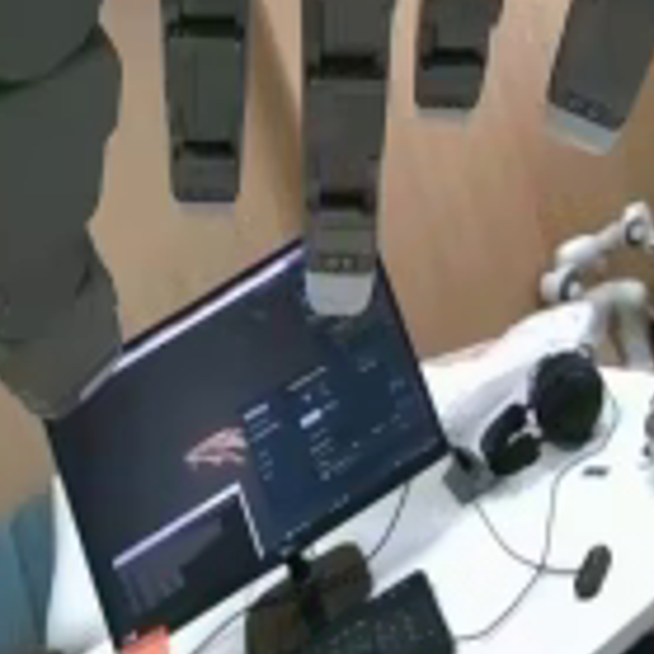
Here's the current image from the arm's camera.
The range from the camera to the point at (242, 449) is 3 feet.
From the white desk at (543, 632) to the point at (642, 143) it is 9 feet.
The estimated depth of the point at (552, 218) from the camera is 10 feet.
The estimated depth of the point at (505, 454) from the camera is 3 feet.
